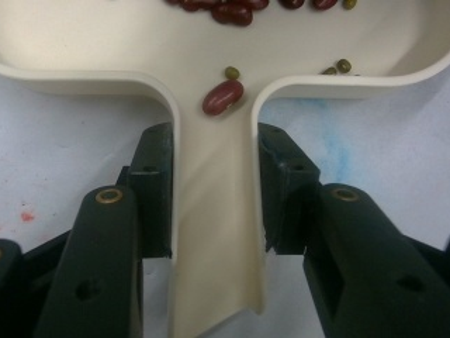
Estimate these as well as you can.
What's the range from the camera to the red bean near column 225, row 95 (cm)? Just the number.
10.4
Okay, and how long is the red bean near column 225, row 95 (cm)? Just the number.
1.6
